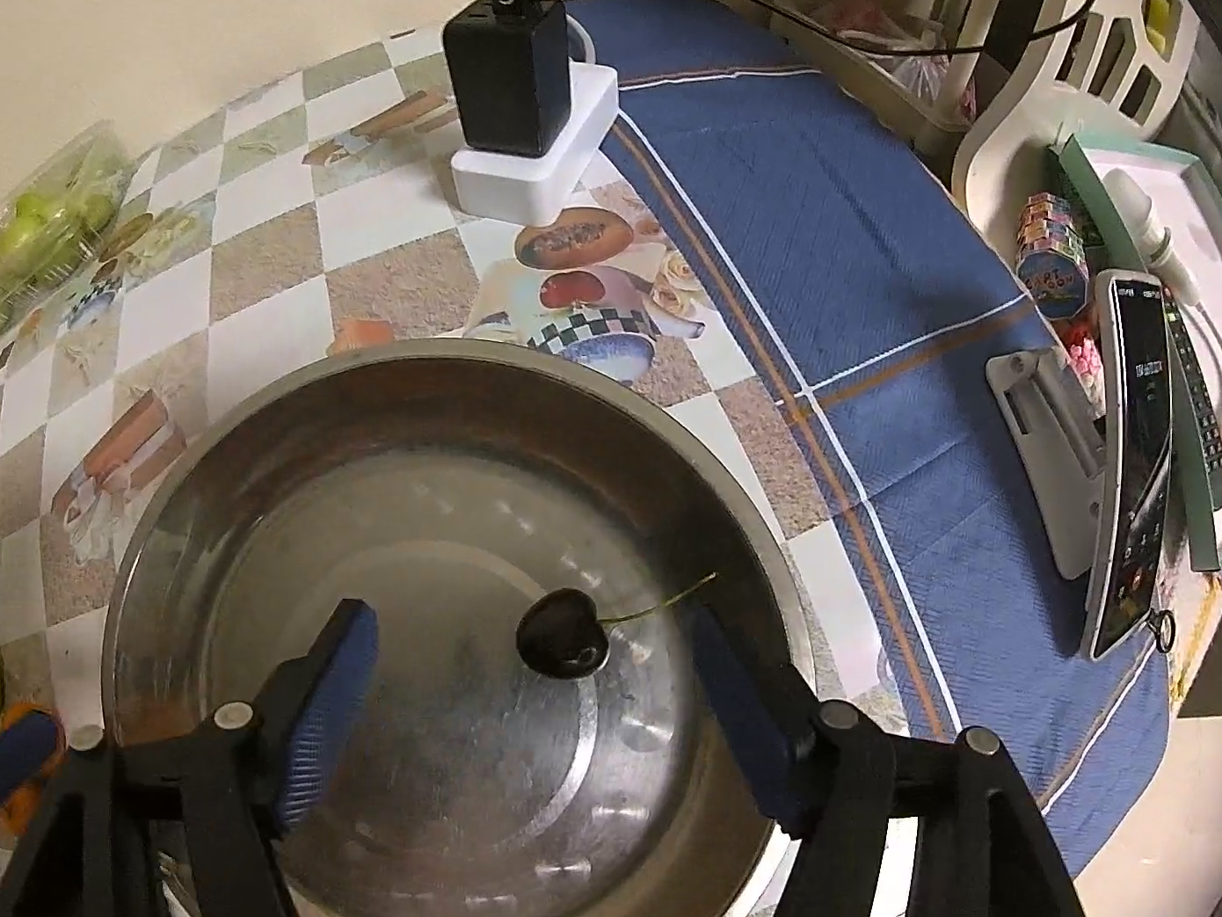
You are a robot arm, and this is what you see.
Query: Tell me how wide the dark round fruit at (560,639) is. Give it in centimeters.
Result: The width across the dark round fruit at (560,639) works out to 2.5 cm.
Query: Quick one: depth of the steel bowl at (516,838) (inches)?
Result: The distance from the camera to the steel bowl at (516,838) is 5.8 in.
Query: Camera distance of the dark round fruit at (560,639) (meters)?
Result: The dark round fruit at (560,639) sits 0.151 m from the camera.
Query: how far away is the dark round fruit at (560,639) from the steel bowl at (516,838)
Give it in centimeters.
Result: The actual distance between the steel bowl at (516,838) and the dark round fruit at (560,639) is close to 7.3 cm.
